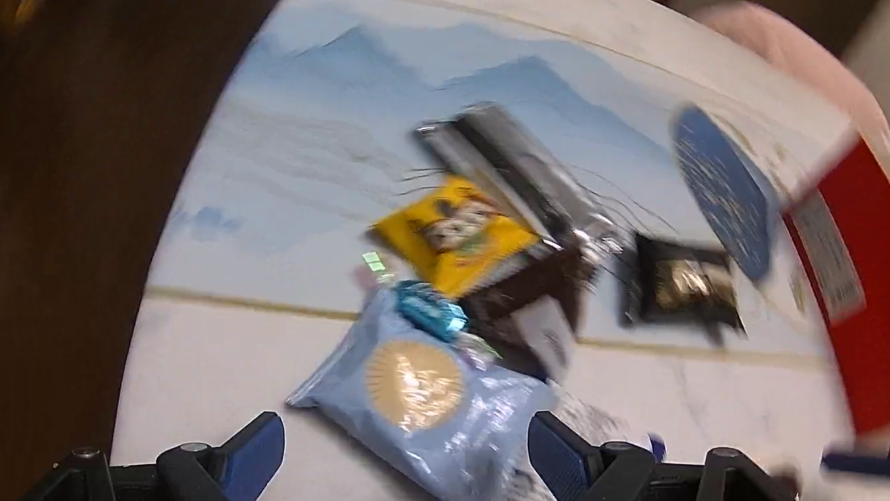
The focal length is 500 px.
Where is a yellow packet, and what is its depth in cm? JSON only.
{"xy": [454, 236], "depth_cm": 21.3}
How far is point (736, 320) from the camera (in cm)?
23.3
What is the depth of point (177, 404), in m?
0.179
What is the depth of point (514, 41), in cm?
34.6
